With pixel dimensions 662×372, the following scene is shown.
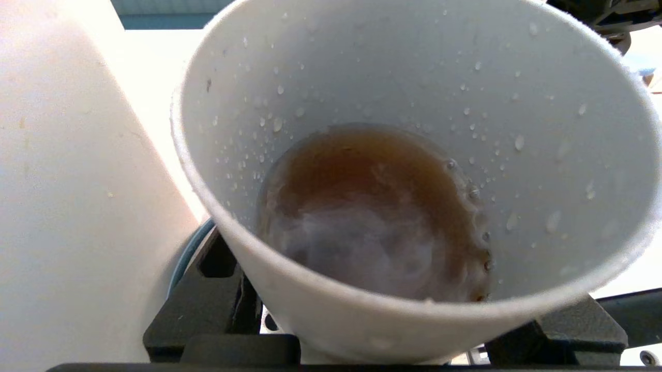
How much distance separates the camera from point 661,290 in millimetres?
239

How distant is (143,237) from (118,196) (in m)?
0.02

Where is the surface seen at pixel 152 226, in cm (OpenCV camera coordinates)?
(-6.9, 1.4, 12.9)

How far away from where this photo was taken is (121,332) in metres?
0.12

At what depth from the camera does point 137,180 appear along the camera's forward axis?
117 millimetres

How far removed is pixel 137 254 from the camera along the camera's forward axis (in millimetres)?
121

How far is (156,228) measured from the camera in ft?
0.43

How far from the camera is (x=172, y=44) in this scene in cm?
31.1

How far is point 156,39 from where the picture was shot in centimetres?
32.3

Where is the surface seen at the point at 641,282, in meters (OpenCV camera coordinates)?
(0.225, 0.068, 0.240)

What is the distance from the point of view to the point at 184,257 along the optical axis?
15.2 centimetres

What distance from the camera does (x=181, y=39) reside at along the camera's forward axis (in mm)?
312

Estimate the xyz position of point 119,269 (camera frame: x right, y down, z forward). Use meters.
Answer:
(-0.072, 0.027, 0.113)
